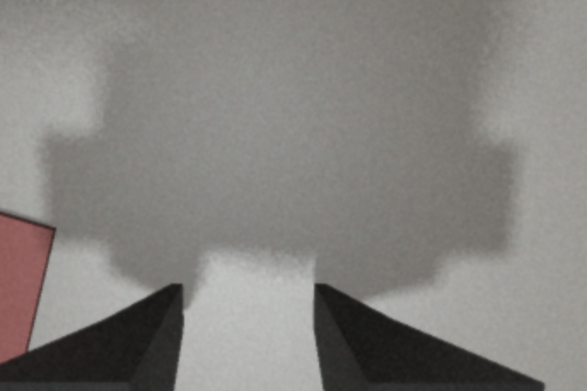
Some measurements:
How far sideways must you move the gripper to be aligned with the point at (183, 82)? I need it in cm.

Looks like 1.4 cm left.

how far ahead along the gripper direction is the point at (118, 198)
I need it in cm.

Still 0.5 cm.

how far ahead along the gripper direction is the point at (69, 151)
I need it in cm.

Roughly 0.6 cm ahead of the tips.

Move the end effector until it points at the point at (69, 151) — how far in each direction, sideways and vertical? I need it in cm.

Move the gripper 3.9 cm left and 3.3 cm up.

